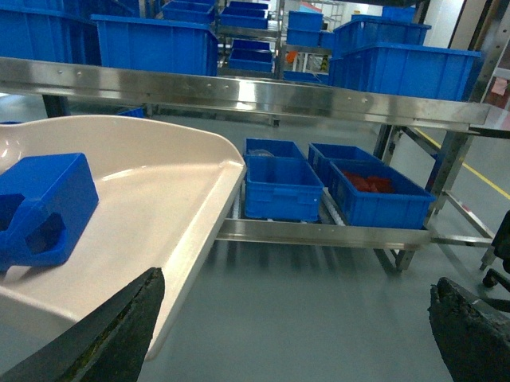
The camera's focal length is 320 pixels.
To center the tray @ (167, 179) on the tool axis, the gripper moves 10.3 centimeters to the left and 7.0 centimeters down.
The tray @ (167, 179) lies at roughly 31.1 centimeters from the camera.
